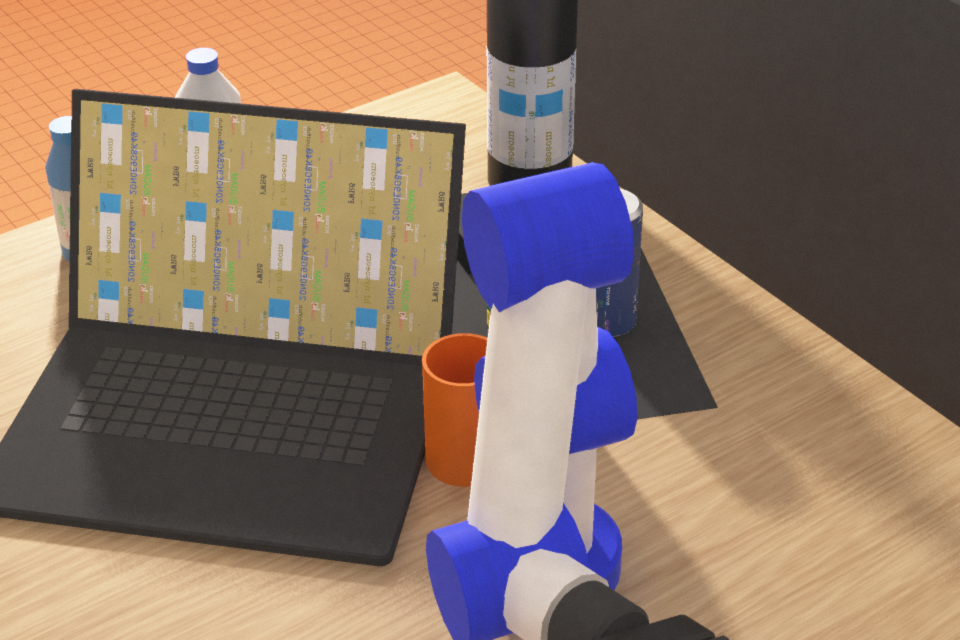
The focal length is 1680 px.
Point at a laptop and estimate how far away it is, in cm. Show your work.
Location: (243, 326)
Edges: (205, 543), (262, 105)
Apparent size = sqrt((262 - 205)^2 + (543 - 105)^2) = 442 px
True size ≈ 38.7 cm
Depth = focal length * true size / apparent size = 1680 * 38.7 / 442 = 147.1 cm
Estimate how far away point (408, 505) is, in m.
1.362
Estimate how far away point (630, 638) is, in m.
1.071
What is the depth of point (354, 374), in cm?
148.1
